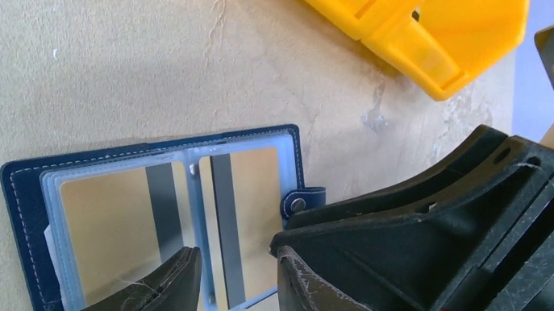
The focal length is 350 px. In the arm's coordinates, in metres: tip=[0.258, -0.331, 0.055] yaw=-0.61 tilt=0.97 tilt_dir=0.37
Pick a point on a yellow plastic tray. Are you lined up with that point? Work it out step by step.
Yellow plastic tray: at (427, 55)
Where the gripper would land if it went straight down: (189, 239)
Gap right in the picture ≈ 0.162 m
Gap up in the picture ≈ 0.117 m
Picture right, in the arm's axes = (cos(yaw), sin(yaw)) = (cos(-0.61), sin(-0.61)) = (0.820, -0.573)
Picture up, in the arm's axes = (-sin(yaw), cos(yaw)) = (0.573, 0.820)
Move = gap right × picture right + gap up × picture up = 0.162 × (0.820, -0.573) + 0.117 × (0.573, 0.820) = (0.200, 0.003) m
Target = tip + move = (0.258, -0.331) + (0.200, 0.003) = (0.458, -0.328) m
Distance to move = √(0.200² + 0.003²) = 0.200 m
Lined up (within 0.02 m)? 0.200 ≥ 0.02, so no
